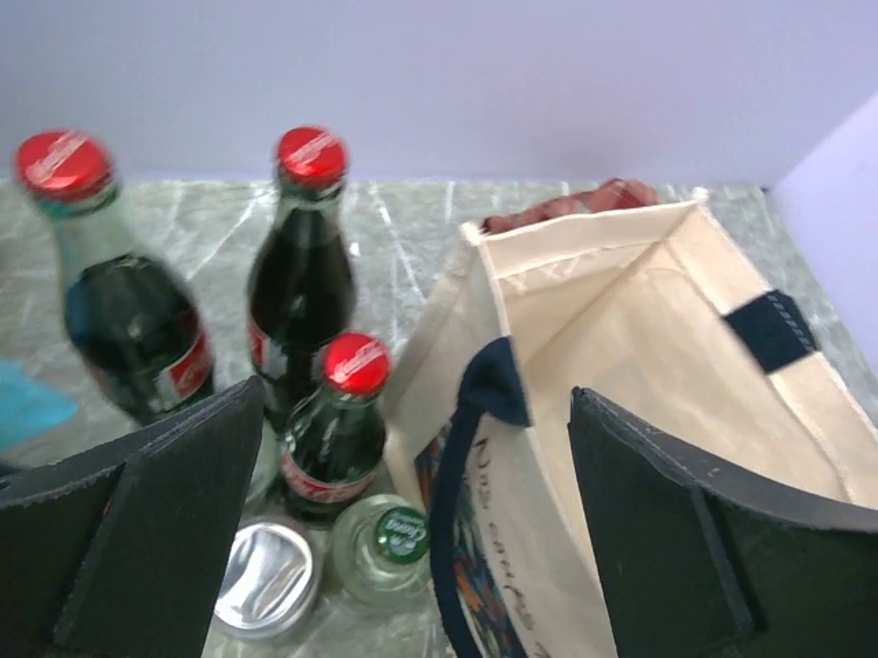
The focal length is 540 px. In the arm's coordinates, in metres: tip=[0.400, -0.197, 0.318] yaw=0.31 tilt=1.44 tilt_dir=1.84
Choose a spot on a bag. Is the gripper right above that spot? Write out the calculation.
Bag: at (641, 307)
Going straight down, the gripper lands at: (337, 528)
Gap right in the picture ≈ 0.165 m
Gap up in the picture ≈ 0.127 m
Picture right, in the arm's axes = (cos(yaw), sin(yaw)) = (cos(0.31), sin(0.31)) = (0.952, 0.305)
Picture up, in the arm's axes = (-sin(yaw), cos(yaw)) = (-0.305, 0.952)
Move = gap right × picture right + gap up × picture up = 0.165 × (0.952, 0.305) + 0.127 × (-0.305, 0.952) = (0.118, 0.171) m
New position = tip + move = (0.400, -0.197) + (0.118, 0.171) = (0.518, -0.026) m
Length of the move = √(0.118² + 0.171²) = 0.208 m
Lined up (within 0.02 m)? 0.208 ≥ 0.02, so no
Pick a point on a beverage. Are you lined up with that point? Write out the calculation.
Beverage: at (299, 287)
Going straight down, the gripper lands at: (337, 528)
Gap right in the picture ≈ -0.040 m
Gap up in the picture ≈ 0.091 m
Picture right, in the arm's axes = (cos(yaw), sin(yaw)) = (cos(0.31), sin(0.31)) = (0.952, 0.305)
Picture up, in the arm's axes = (-sin(yaw), cos(yaw)) = (-0.305, 0.952)
Move = gap right × picture right + gap up × picture up = -0.040 × (0.952, 0.305) + 0.091 × (-0.305, 0.952) = (-0.066, 0.074) m
New position = tip + move = (0.400, -0.197) + (-0.066, 0.074) = (0.334, -0.123) m
Length of the move = √((-0.066)² + 0.074²) = 0.099 m
Lined up (within 0.02 m)? 0.099 ≥ 0.02, so no
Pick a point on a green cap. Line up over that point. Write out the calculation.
Green cap: at (401, 531)
Going straight down, the gripper lands at: (337, 528)
Gap right in the picture ≈ 0.025 m
Gap up in the picture ≈ -0.010 m
Picture right, in the arm's axes = (cos(yaw), sin(yaw)) = (cos(0.31), sin(0.31)) = (0.952, 0.305)
Picture up, in the arm's axes = (-sin(yaw), cos(yaw)) = (-0.305, 0.952)
Move = gap right × picture right + gap up × picture up = 0.025 × (0.952, 0.305) + (-0.010) × (-0.305, 0.952) = (0.027, -0.002) m
New position = tip + move = (0.400, -0.197) + (0.027, -0.002) = (0.427, -0.199) m
Length of the move = √(0.027² + (-0.002)²) = 0.027 m
Lined up to begin with (within 0.02 m)? 0.027 ≥ 0.02, so no
